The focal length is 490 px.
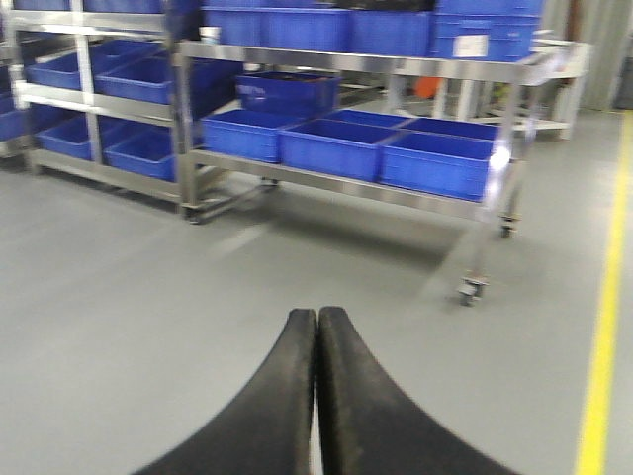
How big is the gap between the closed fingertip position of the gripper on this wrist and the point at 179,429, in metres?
1.33

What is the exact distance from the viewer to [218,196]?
286.8 centimetres

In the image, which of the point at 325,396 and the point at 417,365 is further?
the point at 417,365

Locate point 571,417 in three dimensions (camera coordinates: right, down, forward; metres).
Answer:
(0.701, 0.539, 1.363)

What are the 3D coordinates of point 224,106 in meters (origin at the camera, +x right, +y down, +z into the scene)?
(-0.508, -0.635, 2.700)

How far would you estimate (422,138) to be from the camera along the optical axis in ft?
7.18

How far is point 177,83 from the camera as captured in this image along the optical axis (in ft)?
7.52

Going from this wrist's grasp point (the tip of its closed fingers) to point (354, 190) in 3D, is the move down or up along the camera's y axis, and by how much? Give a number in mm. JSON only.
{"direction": "up", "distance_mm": 158}

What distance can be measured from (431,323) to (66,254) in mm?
1594

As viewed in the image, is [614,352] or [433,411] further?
[614,352]

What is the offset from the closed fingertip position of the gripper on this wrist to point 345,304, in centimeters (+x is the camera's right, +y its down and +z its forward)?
(11.2, 28.6, 175.3)

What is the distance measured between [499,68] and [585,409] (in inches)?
41.32

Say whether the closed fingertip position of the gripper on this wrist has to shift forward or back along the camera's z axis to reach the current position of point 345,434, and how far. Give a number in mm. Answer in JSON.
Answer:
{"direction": "back", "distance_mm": 52}

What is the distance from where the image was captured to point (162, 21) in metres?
2.19

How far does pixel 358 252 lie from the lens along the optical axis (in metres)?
2.29

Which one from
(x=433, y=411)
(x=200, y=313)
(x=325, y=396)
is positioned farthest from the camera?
(x=200, y=313)

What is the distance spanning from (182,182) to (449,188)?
1.36 m

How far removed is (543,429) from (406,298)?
2.299 feet

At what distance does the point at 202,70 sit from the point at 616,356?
2142mm

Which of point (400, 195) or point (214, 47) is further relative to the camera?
point (214, 47)

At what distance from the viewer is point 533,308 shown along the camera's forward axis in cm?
187.4

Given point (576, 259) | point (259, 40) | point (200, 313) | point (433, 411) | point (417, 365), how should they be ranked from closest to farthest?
point (433, 411) < point (417, 365) < point (200, 313) < point (259, 40) < point (576, 259)

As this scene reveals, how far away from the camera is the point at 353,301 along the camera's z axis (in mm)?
1889

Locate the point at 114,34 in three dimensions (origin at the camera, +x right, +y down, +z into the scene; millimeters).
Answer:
(-976, -907, 2387)

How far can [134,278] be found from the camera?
201.6cm

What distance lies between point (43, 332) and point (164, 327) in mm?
399

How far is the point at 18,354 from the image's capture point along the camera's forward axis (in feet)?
5.12
